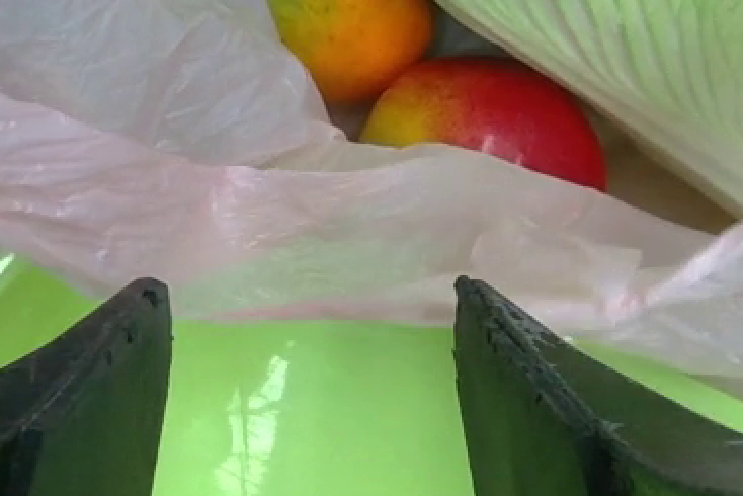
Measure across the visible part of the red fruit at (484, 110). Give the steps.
Physical size ≈ 6.2 cm
Edge pixels: (386, 89), (596, 134)
Size in pixels = √((596 - 386)² + (134 - 89)²) = 215 px
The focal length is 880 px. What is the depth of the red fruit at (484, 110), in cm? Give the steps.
Depth = focal length × physical size / size in pixels = 880 × 6.2 / 215 = 25.4 cm
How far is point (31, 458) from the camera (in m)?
0.075
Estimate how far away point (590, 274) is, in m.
0.171
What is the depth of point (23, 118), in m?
0.127
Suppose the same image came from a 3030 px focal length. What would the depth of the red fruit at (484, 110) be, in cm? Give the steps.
Depth = focal length × physical size / size in pixels = 3030 × 6.2 / 215 = 87.4 cm
